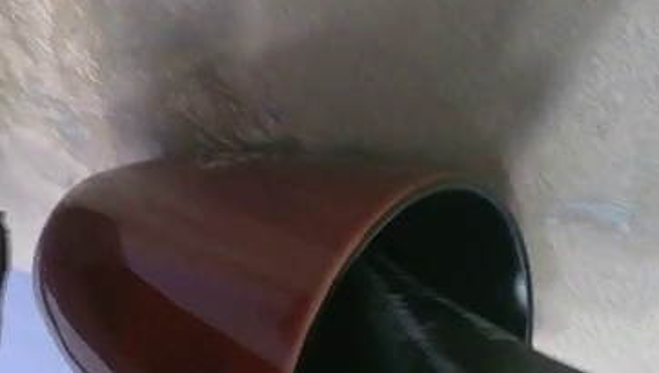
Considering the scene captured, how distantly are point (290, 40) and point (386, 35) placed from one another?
1.8 cm

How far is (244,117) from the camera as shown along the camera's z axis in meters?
0.15

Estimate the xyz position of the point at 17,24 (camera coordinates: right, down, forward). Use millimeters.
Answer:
(-67, -34, 157)

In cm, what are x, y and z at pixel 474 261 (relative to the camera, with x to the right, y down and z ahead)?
(2.6, 1.3, 15.5)

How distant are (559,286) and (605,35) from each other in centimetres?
6.9

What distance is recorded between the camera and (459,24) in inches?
4.57

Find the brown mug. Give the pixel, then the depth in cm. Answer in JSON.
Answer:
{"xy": [219, 352], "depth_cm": 11.6}

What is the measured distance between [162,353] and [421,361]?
5.2 centimetres

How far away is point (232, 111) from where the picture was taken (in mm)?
156

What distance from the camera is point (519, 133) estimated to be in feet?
0.43

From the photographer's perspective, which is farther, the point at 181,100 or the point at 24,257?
the point at 24,257

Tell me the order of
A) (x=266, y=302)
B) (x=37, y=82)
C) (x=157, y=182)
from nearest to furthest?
(x=266, y=302) < (x=157, y=182) < (x=37, y=82)

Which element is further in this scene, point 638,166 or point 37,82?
point 37,82

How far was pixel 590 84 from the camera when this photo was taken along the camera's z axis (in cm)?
11.8

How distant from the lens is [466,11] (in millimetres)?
114

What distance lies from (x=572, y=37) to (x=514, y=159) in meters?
0.03

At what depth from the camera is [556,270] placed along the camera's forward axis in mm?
161

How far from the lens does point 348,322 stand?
0.12 m
